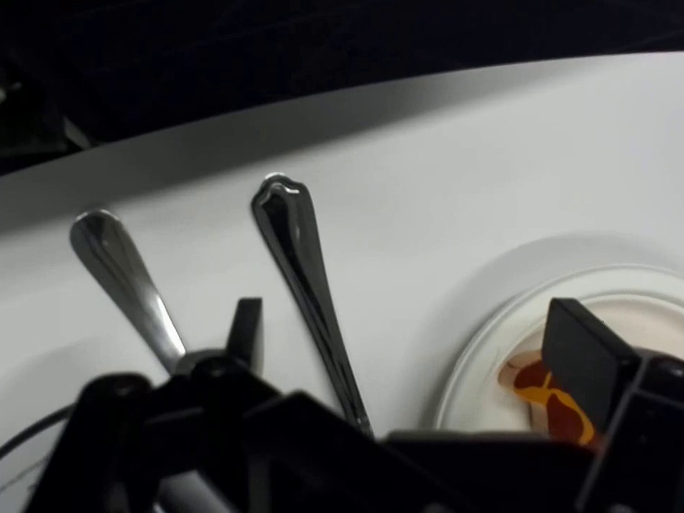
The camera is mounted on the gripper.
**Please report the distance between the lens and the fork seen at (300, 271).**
Maybe 198 millimeters.

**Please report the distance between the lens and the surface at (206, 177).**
Maybe 191 millimeters.

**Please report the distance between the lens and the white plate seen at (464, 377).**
Maybe 199 millimeters.

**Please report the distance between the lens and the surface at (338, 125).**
Maybe 202 millimeters.

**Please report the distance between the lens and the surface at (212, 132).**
Maybe 192 millimeters.

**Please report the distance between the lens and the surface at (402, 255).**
Maybe 206 millimeters.

